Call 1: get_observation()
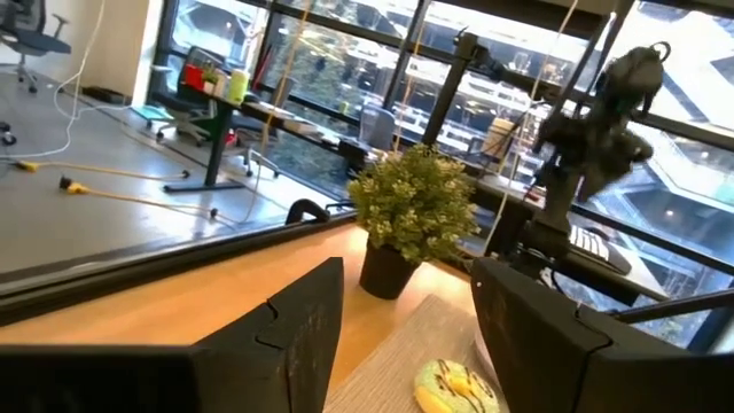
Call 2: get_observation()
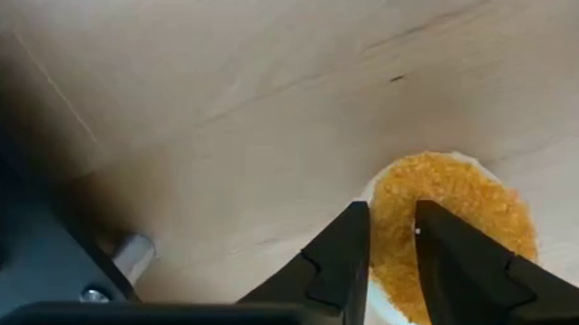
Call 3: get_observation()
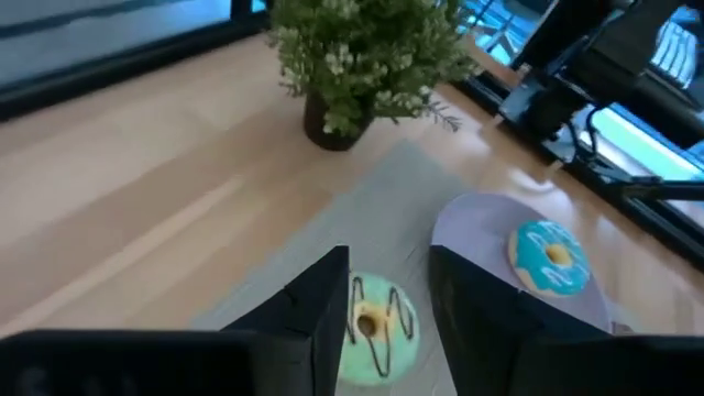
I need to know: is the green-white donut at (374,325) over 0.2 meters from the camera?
yes
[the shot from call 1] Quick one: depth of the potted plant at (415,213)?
approximately 0.46 meters
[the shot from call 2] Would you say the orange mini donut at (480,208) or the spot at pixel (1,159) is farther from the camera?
the spot at pixel (1,159)
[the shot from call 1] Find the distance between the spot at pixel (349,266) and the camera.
approximately 0.60 meters
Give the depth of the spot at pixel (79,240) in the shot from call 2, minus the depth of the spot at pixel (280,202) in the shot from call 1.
-3.50 meters
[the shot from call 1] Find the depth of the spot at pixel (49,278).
approximately 0.32 meters
